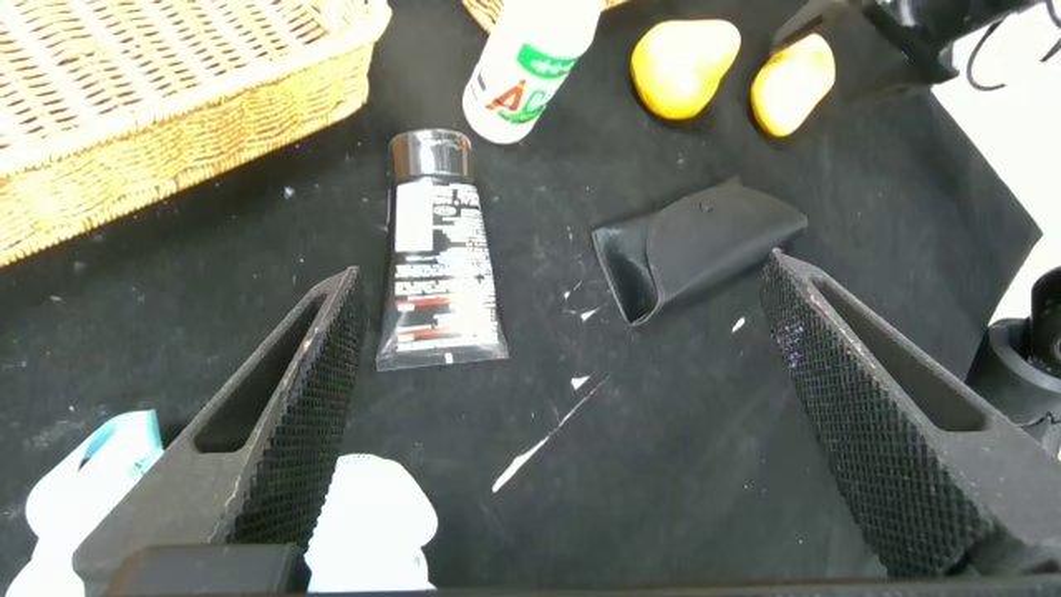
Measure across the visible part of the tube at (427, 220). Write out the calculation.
Actual size ≈ 12.9 cm
Opposite edges: (418, 130), (443, 364)
Size in the image = √((443 - 418)² + (364 - 130)²) = 235 px
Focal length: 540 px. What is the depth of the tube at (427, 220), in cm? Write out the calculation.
Depth = focal length · actual size / size in the image = 540 · 12.9 / 235 = 29.6 cm
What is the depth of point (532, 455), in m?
0.303
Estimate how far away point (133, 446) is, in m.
0.198
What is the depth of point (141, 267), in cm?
25.8
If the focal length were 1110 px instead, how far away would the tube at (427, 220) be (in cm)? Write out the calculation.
Depth = focal length · actual size / size in the image = 1110 · 12.9 / 235 = 60.9 cm
